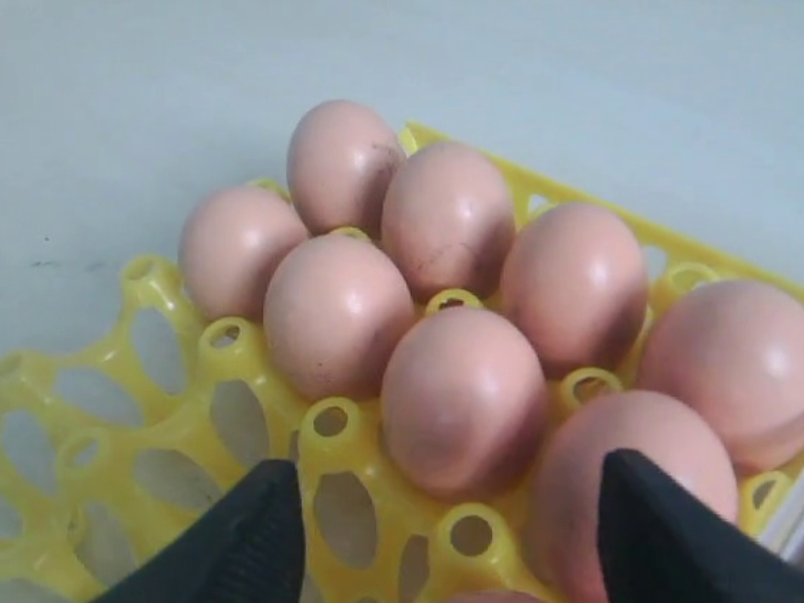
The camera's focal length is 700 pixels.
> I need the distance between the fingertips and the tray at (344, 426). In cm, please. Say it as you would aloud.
seven centimetres
